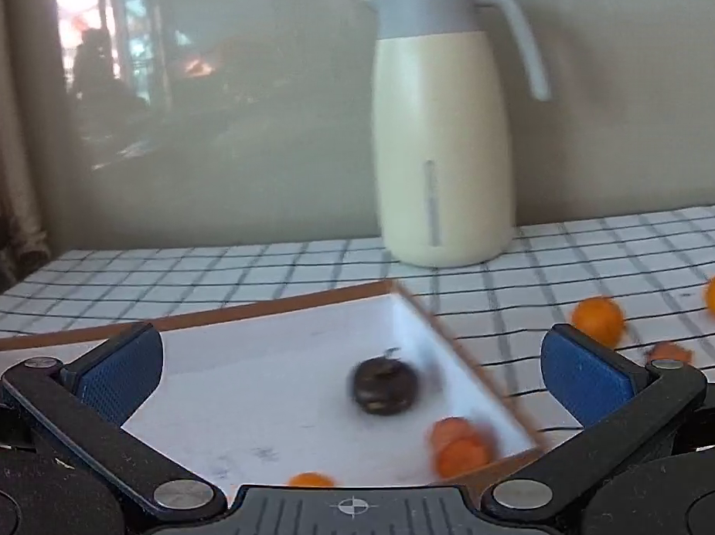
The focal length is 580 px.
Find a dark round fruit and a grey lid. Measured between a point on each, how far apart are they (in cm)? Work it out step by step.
Dark round fruit: pixel (383, 386), depth ≈ 31.9 cm
Grey lid: pixel (429, 7), depth ≈ 49.8 cm
Difference across the image ≈ 28.1 cm
Depth difference = 49.8 − 31.9 = 17.9 cm
Total distance = √(difference across the image² + depth difference²) = √(28.1² + 17.9²) = 33.3 cm
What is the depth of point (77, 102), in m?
0.70
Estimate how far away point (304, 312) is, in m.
0.40
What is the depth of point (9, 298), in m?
0.55
